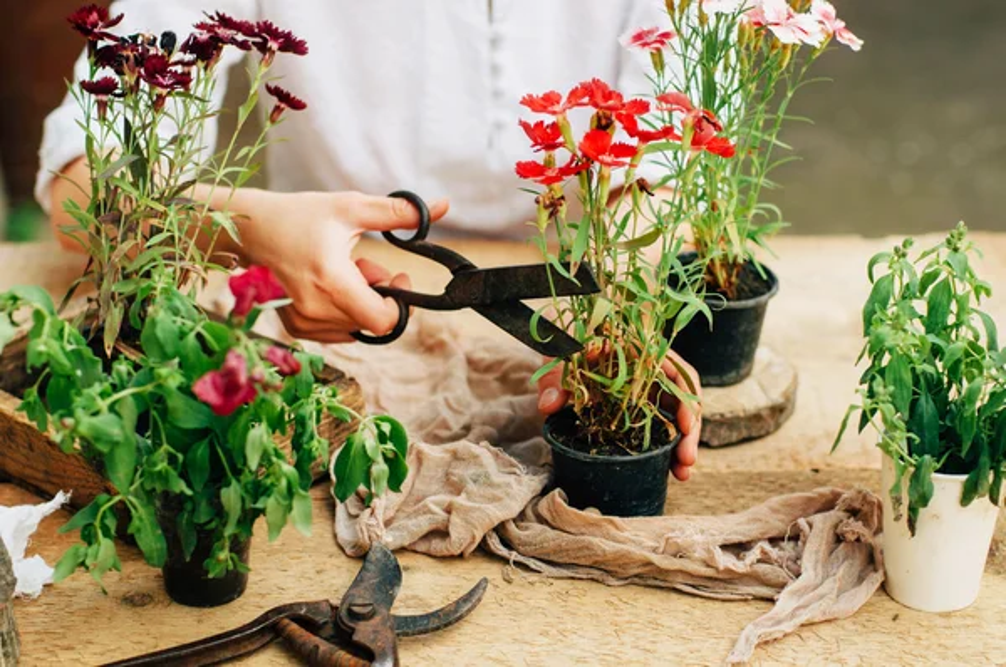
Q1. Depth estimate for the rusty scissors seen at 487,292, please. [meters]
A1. 1.29 m

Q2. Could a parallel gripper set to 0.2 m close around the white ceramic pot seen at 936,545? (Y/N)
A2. Y

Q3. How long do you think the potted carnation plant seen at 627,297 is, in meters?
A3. 0.29 m

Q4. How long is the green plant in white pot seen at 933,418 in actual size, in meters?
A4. 0.23 m

